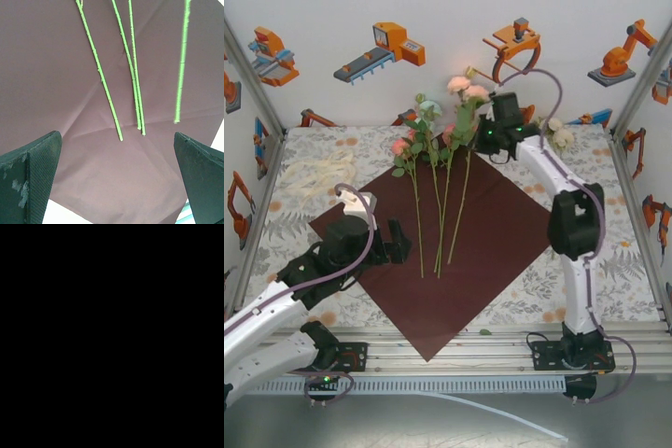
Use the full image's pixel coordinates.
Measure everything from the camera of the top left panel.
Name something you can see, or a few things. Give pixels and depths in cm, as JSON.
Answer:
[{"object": "paper", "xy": [38, 70], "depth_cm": 29.9}]

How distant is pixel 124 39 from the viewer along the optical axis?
35.0 centimetres

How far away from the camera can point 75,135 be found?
11.94 inches

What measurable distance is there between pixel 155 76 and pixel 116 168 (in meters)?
0.192

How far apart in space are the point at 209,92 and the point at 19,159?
1.340ft

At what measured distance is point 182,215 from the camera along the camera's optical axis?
1.130 ft

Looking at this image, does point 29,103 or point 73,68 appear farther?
point 73,68

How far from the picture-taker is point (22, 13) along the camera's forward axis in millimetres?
301

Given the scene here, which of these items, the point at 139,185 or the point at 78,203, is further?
the point at 139,185

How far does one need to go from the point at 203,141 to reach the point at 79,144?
0.256m

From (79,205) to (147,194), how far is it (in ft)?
0.398

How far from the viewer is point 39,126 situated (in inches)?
11.38

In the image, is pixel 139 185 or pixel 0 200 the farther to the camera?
pixel 139 185

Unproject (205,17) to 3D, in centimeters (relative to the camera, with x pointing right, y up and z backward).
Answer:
(21.8, 22.2, -42.0)

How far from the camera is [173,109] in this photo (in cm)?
36.5

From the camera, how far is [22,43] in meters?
0.296

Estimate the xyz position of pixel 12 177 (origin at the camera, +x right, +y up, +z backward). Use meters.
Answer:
(-0.045, -0.029, -0.082)

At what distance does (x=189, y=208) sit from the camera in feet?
1.152
